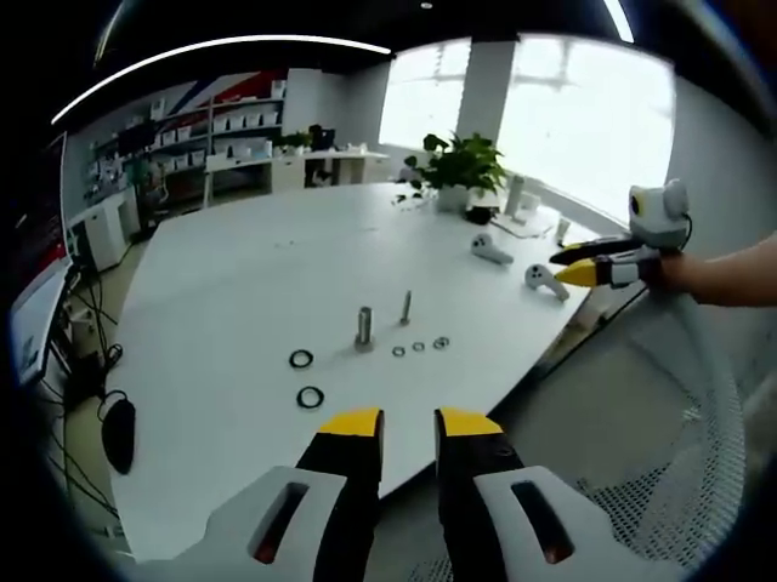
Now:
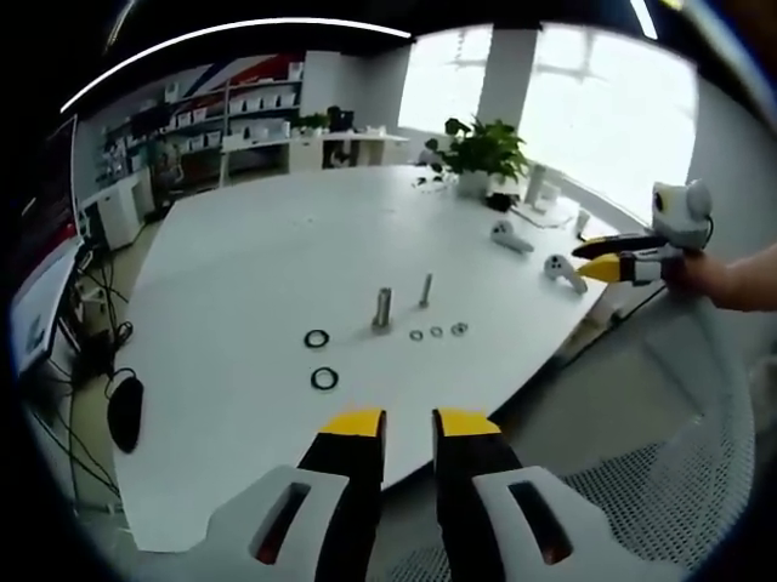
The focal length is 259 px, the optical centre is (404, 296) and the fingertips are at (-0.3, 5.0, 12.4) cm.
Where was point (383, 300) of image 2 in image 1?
[363, 318]
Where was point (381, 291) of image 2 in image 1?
[362, 310]
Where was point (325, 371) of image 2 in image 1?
[311, 390]
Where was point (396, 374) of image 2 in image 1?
[380, 390]
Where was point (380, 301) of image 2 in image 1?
[361, 319]
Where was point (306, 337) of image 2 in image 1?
[291, 358]
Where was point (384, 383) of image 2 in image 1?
[369, 400]
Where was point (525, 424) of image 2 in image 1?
[511, 433]
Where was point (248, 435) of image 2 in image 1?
[237, 453]
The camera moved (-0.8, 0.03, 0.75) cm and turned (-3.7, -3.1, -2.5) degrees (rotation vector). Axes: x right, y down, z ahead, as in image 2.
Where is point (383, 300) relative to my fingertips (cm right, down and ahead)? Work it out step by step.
Same point in image 1: (363, 318)
Lens distortion: small
Without the rotation = (363, 318) rotated by (3.7, 3.1, 2.5) degrees = (377, 300)
Parallax in x = 377 - 383 = -6 px, too small to triangulate
Depth by eye ~ 35.6 cm
Right of the camera ~ -3.0 cm
Down from the camera ~ 0.4 cm
Offset = (right, down, depth) - fingertips = (-3.0, 0.4, 35.6) - (-0.3, 5.0, 12.4) = (-2.7, -4.6, 23.2) cm
Between the fingers? no
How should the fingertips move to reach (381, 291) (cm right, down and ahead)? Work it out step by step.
Same point in image 1: (362, 310)
Lens distortion: small
Without the rotation = (362, 310) rotated by (3.7, 3.1, 2.5) degrees = (376, 292)
Parallax in x = 376 - 381 = -5 px, too small to triangulate
Depth by eye ~ 35.3 cm
Right of the camera = (x - centre x) * depth / focal length = (381 - 404) * 35.3 / 259 = -3.1 cm
Down from the camera = (y - centre y) * depth / focal length = (291 - 296) * 35.3 / 259 = -0.7 cm
Offset = (right, down, depth) - fingertips = (-3.1, -0.7, 35.3) - (-0.3, 5.0, 12.4) = (-2.8, -5.7, 22.9) cm
Between the fingers? no
